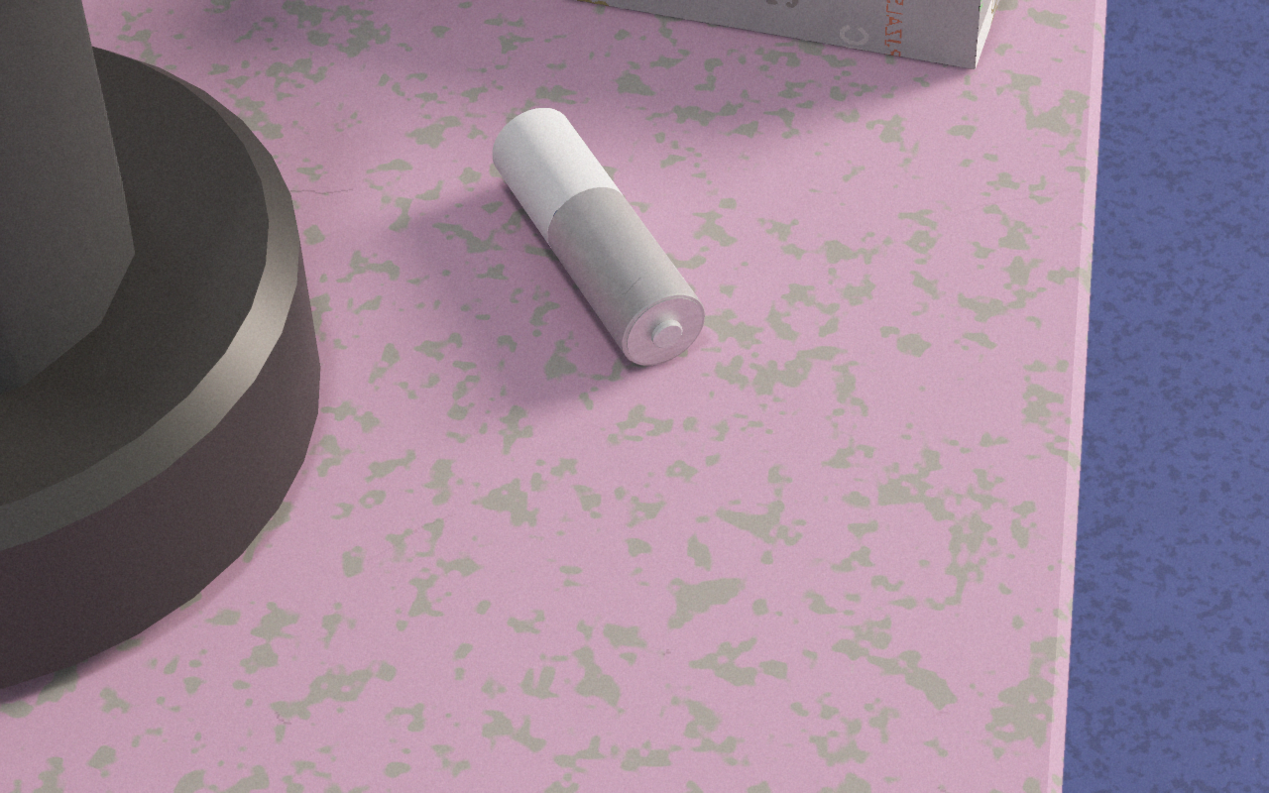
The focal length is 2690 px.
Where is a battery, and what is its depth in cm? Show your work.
Pixel: (598, 237)
Edges: (560, 261), (633, 210)
Span in the image = √((633 - 560)² + (261 - 210)²) = 89 px
True span ≈ 1.4 cm
Depth = focal length × true span / span in the image = 2690 × 1.4 / 89 = 42.3 cm
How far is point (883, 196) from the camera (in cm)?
44.3
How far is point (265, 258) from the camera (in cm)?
38.6
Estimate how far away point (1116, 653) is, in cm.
145.4
